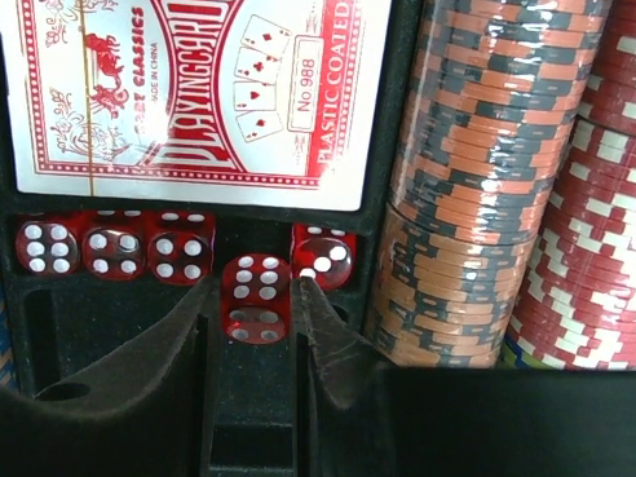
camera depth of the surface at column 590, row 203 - 14.3 cm
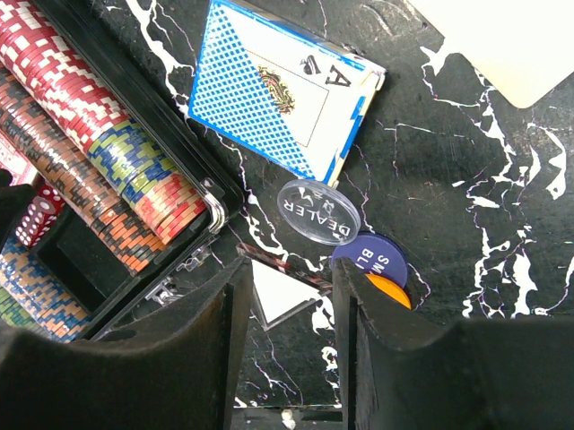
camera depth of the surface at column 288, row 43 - 18.2 cm
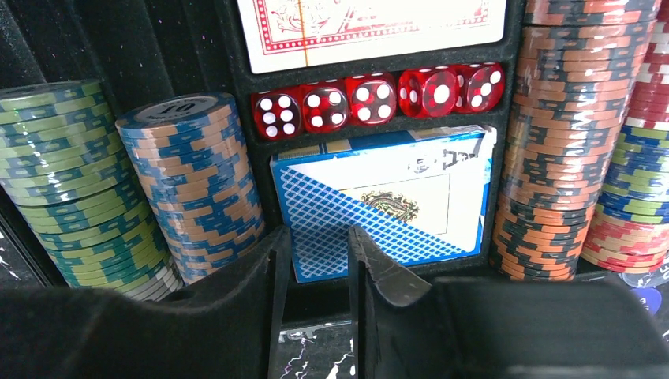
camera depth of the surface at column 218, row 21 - 11.0 cm
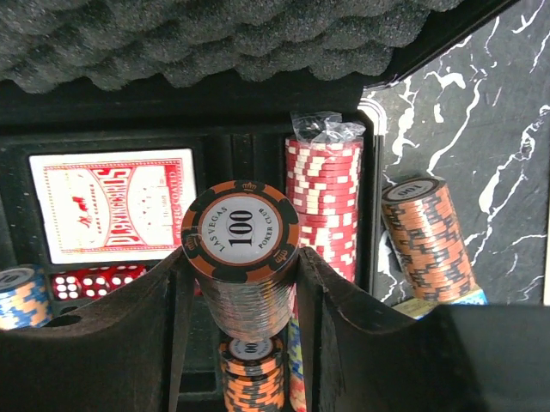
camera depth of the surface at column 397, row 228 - 21.6 cm
